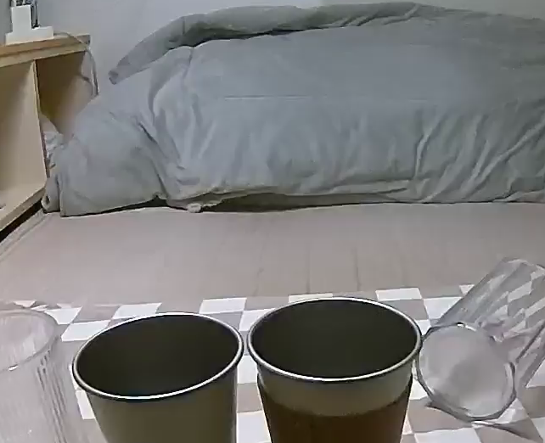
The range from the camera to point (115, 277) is 33.1 inches.
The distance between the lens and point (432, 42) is 49.5 inches.
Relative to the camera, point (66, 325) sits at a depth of 21.7 inches.
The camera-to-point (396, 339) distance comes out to 12.4 inches.
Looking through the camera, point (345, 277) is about 32.5 inches away.
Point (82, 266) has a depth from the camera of 34.3 inches.
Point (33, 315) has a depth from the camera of 12.0 inches.
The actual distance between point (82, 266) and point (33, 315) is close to 23.1 inches.
